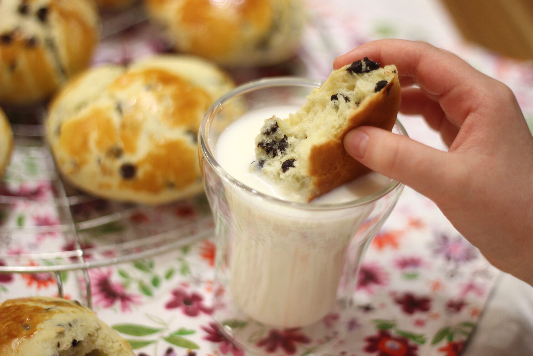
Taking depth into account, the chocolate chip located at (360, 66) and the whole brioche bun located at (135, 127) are 13.3 cm apart.
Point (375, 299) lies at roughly 32.9 cm from the camera.
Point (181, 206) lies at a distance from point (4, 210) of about 8.9 cm.
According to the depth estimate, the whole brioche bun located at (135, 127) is 33.9 cm from the camera.
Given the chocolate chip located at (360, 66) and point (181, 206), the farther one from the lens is point (181, 206).
